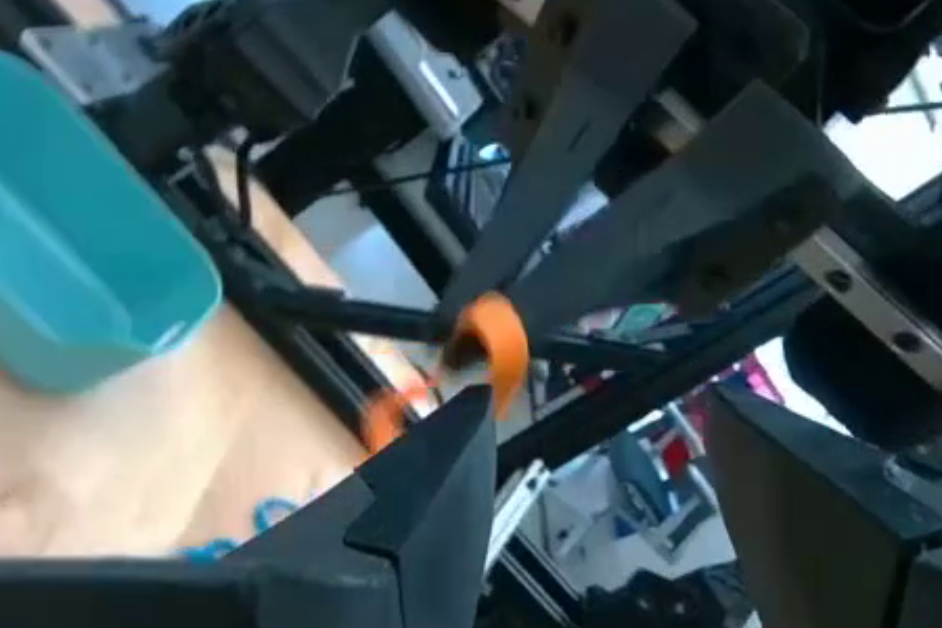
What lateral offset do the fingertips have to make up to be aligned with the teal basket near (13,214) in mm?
left: 280

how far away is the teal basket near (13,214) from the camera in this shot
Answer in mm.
348

